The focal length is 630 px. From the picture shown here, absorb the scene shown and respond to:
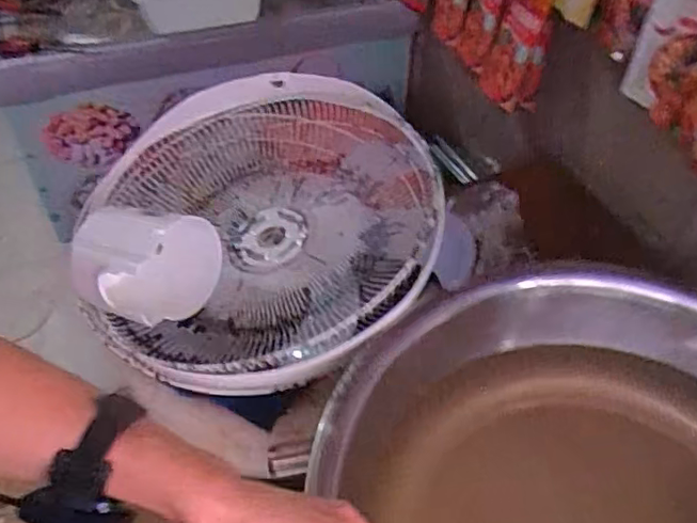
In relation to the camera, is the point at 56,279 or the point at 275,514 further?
the point at 56,279

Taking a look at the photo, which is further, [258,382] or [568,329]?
[568,329]

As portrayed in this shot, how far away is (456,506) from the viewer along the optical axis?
727 millimetres

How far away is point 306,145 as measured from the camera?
0.917 metres

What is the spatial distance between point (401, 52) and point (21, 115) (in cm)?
85.0

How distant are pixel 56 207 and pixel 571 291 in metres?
1.226

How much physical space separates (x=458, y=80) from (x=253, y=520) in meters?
1.132

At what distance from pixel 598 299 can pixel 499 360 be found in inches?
5.64

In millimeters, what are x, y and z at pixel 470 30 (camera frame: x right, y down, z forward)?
(252, -477, 1272)

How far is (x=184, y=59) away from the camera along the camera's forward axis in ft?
4.822

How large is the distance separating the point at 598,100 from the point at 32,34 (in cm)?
119.9

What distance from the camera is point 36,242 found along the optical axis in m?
1.665

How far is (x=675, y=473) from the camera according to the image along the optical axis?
0.713 metres

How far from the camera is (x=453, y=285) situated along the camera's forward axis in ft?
2.487

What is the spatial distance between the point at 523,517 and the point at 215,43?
1.196 metres

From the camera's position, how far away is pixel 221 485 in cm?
42.0

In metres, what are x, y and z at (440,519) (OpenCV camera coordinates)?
(0.106, 0.296, 0.719)

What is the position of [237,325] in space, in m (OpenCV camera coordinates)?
(-0.129, 0.074, 0.744)

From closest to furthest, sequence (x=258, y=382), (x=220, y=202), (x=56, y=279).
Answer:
(x=258, y=382) → (x=220, y=202) → (x=56, y=279)

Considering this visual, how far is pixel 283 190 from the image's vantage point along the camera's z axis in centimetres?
86.7

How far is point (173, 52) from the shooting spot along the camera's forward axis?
146.0cm

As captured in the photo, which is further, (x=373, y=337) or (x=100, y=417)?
(x=373, y=337)

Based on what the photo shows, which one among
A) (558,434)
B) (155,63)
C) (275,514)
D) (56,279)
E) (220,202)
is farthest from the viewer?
(56,279)
